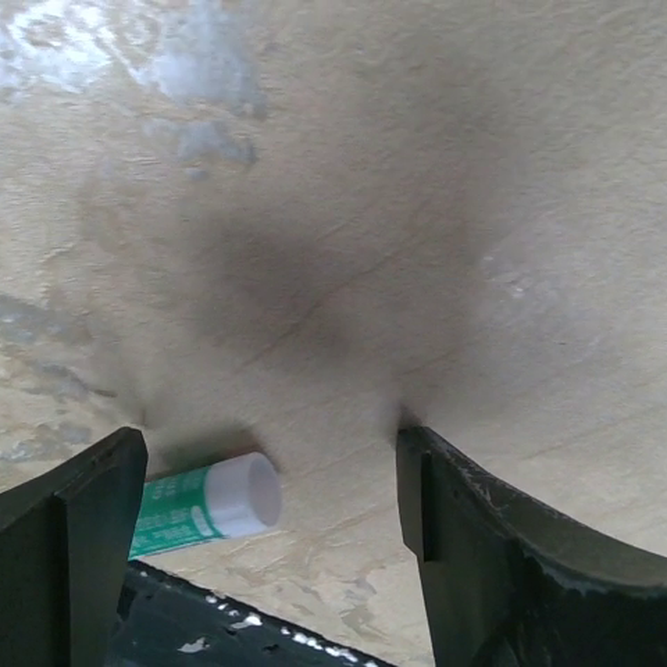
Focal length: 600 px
Q: Which way is the green-white tube from the gripper, left or right?
A: Left
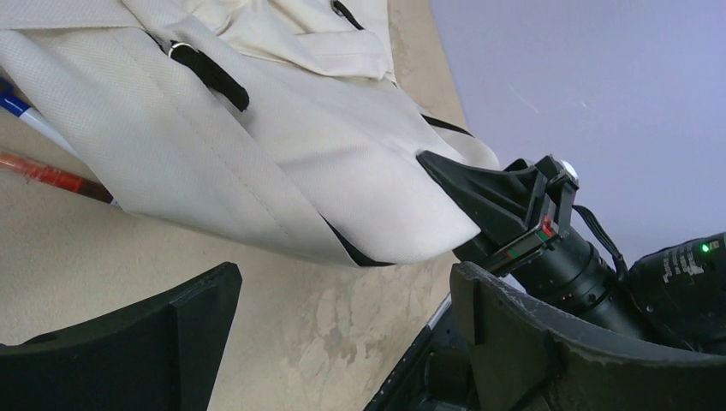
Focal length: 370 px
Q: Which way is the red pen at <51, 173> from the gripper, left or right?
A: Left
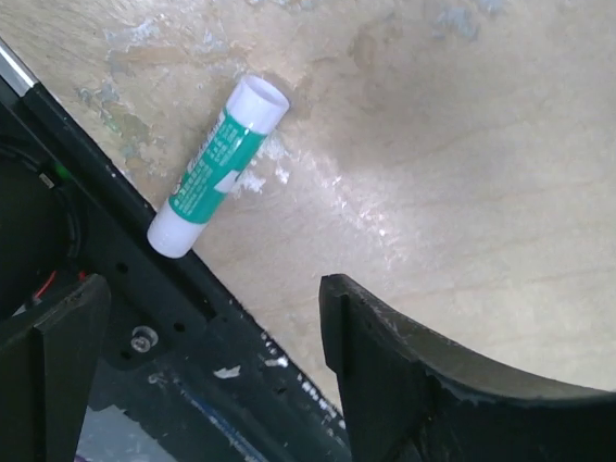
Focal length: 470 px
Q: Which way is the black base rail at <136, 267> from the gripper, left or right?
A: Left
